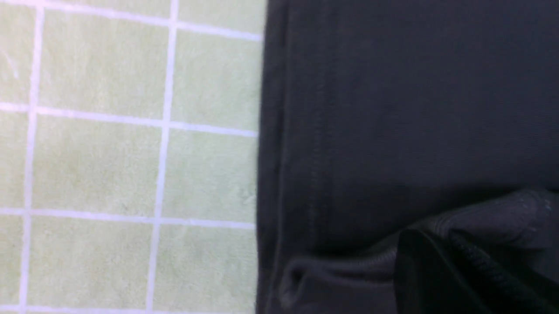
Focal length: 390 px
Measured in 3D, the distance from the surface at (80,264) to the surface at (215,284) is 5.4 centimetres.
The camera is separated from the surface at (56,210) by 15.3 centimetres.
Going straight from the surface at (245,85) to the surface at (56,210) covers 8.9 centimetres.
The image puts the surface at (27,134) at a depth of 15.0 centimetres.
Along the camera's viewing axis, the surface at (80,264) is 15.7 centimetres out.
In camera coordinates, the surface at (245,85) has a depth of 16.3 centimetres.
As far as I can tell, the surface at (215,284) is 16.7 centimetres from the camera.
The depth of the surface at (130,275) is 16.1 centimetres.
